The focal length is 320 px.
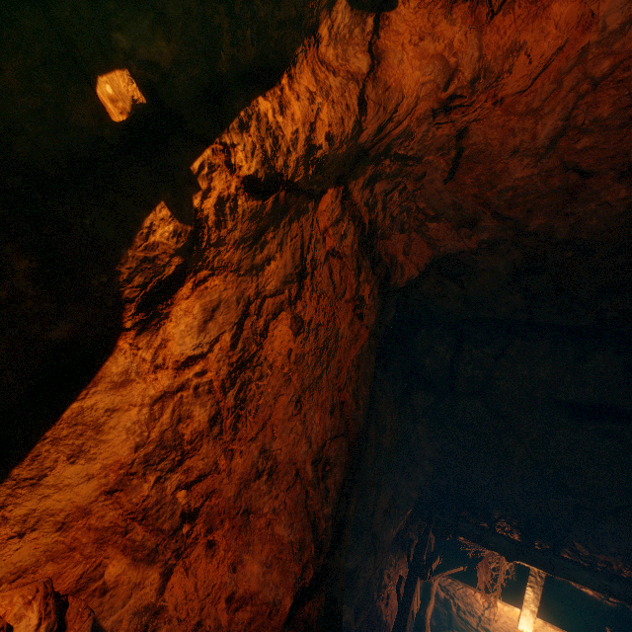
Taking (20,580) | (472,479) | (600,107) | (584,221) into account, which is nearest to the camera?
(20,580)

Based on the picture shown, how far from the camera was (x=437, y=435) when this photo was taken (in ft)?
22.4

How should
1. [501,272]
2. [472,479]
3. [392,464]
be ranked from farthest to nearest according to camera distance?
[472,479]
[392,464]
[501,272]

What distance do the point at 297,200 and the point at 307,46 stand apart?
105 cm

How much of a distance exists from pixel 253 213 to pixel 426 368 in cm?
508

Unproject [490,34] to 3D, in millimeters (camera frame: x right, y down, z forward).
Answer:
(1374, -2222, 2490)

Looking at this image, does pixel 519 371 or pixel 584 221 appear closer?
pixel 584 221

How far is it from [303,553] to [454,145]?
13.2ft

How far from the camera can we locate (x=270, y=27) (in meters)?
1.95

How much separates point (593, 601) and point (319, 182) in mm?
10001

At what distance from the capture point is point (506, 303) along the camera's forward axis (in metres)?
4.50

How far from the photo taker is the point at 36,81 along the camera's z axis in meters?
1.21

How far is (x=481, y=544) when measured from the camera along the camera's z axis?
6.34m

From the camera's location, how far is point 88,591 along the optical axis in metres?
1.62

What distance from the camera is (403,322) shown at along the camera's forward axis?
6.15 meters

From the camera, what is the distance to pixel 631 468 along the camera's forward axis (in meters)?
5.07

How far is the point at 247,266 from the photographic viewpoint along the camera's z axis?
2332 millimetres

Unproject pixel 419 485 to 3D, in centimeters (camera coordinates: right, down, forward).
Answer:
(216, 355, 662)

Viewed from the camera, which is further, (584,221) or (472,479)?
(472,479)

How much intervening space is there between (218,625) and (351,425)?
1991 mm

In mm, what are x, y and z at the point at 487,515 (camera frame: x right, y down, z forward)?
(3774, 4405, 6961)

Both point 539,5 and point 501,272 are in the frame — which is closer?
point 539,5

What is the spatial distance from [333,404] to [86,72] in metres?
3.01
